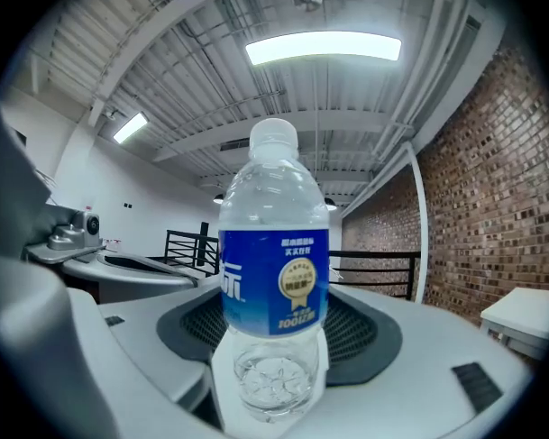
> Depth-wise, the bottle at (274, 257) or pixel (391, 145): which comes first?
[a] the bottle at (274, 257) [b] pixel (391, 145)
[a]
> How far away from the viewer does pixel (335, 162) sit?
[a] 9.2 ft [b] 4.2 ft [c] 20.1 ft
[a]
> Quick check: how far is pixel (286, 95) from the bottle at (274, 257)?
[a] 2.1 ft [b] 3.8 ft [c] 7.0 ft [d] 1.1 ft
[c]
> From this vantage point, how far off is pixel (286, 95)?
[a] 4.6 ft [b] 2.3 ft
[a]
